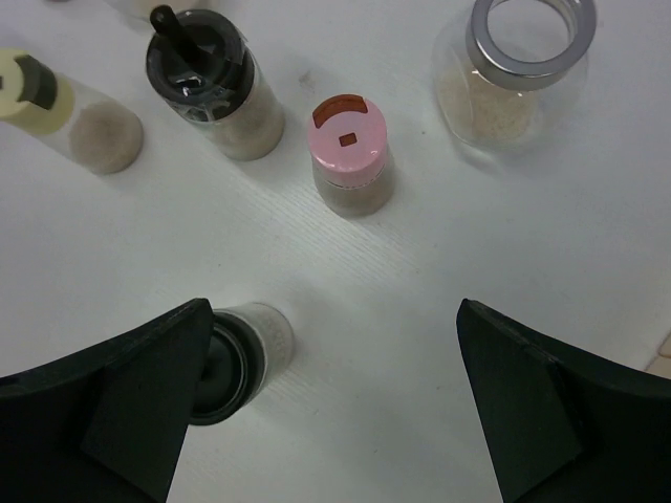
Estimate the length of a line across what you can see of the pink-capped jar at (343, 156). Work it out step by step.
Real size ≈ 4.3 cm
Edges: (312, 161), (388, 149)
Size in the image = √((388 - 312)² + (161 - 149)²) = 77 px
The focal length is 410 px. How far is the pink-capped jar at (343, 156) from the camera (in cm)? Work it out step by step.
Depth = focal length × real size / size in the image = 410 × 4.3 / 77 = 22.9 cm
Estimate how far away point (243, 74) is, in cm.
24.8
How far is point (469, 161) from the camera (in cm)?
32.9
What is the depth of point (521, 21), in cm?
23.6
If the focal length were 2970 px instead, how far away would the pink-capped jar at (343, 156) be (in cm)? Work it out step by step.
Depth = focal length × real size / size in the image = 2970 × 4.3 / 77 = 165.9 cm
